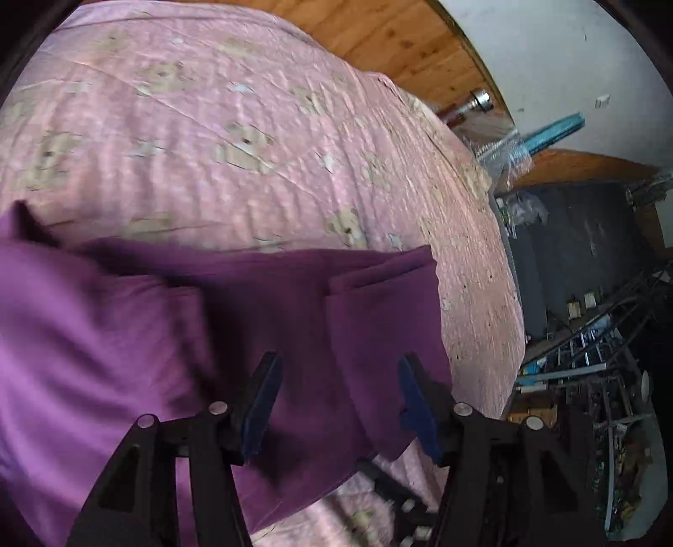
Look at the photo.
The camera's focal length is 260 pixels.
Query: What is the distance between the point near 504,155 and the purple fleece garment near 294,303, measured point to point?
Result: about 97.3cm
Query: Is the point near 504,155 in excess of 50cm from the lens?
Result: yes
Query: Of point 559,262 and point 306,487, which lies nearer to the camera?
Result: point 306,487
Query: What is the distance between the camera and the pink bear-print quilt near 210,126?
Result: about 15.9cm
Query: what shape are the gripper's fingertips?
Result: flat, narrow pads
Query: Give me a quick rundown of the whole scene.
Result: A two-fingered black gripper is over a piece of purple fabric, which is partly folded and bunched up on a pink padded cover with a bear print. Past the cover there's a wood surface, some clear plastic, a blue item and a dark flat area. The lower right is cluttered with metal rods or framing.
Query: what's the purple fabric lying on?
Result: the pink bear-print cover
